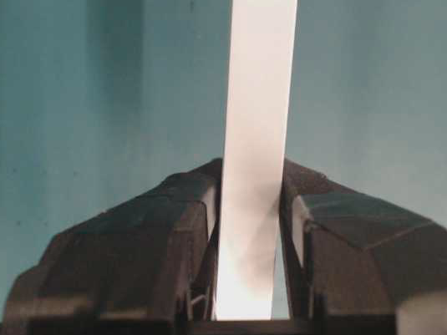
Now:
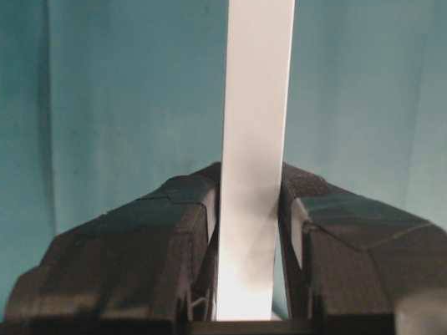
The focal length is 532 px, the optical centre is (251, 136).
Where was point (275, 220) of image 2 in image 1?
moved
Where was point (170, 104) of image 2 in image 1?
[140, 119]
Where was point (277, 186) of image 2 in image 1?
moved
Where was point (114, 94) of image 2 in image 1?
[63, 106]
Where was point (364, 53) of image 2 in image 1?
[408, 50]
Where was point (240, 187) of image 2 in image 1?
moved
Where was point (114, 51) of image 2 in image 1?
[62, 46]
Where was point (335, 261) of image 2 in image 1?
on the gripper
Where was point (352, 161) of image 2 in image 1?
[389, 196]
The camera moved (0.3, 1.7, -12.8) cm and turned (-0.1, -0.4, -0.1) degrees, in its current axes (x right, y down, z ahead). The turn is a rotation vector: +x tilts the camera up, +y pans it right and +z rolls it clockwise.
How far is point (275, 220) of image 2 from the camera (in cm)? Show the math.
Same point in image 1: it moved, so can't triangulate
Depth by eye ≈ 13.6 cm
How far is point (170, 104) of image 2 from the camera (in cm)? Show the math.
Same point in image 1: (140, 119)
Lens distortion: small
Without the rotation = (140, 119) rotated by (0.1, 0.4, 0.1) degrees = (144, 118)
Parallax in x = 144 - 170 = -26 px
Pixels from centre = 144 - 251 = -107 px
Depth = (focal length * move right - pixels from centre * move ahead) / parallax = (532 * 0.3 - (-107) * (-12.8)) / (-26) = (159.6 - 1369.6) / (-26) = -1210 / (-26) = 46.5 cm
